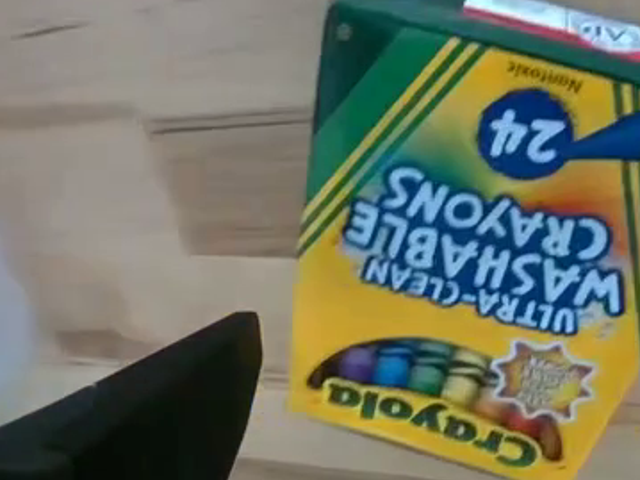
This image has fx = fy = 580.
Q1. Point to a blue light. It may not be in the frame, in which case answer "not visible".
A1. not visible

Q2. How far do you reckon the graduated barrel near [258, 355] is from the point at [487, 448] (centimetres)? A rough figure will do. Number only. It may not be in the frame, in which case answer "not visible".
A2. not visible

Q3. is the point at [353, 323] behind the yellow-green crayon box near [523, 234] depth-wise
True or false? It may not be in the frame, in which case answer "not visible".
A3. true

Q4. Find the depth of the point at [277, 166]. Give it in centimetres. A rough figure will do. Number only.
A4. 14

